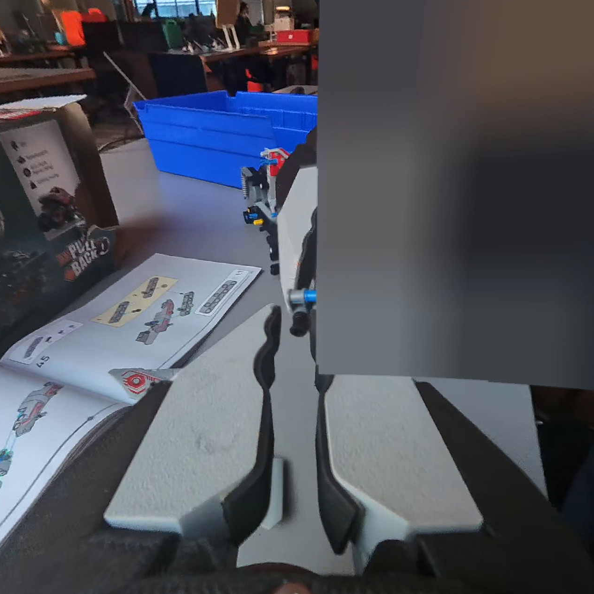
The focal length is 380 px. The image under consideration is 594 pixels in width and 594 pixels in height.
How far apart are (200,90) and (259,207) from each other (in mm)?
2896

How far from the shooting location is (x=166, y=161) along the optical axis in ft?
2.19

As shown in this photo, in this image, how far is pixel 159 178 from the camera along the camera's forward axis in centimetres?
65.8

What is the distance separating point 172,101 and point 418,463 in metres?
0.75

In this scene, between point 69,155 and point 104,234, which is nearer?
point 69,155

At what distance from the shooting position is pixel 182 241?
0.45m

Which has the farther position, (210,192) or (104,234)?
(210,192)

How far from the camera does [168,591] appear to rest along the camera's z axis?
4.6cm

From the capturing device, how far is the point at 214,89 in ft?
10.69

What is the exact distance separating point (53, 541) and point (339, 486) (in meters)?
0.05

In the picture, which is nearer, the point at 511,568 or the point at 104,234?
the point at 511,568

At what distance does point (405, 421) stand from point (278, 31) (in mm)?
5570

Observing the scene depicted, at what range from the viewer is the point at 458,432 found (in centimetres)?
7.8

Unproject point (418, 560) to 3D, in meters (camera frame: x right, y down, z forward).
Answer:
(0.020, 0.043, 0.056)

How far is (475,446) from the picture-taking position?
74 mm

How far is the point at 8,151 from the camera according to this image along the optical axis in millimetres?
281

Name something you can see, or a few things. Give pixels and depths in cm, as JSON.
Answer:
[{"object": "partly built model", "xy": [261, 193], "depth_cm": 45.9}, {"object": "blue bin", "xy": [217, 135], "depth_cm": 56.7}, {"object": "connector", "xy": [302, 300], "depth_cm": 16.0}]

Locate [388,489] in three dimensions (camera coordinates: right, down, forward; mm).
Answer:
(17, 36, 65)
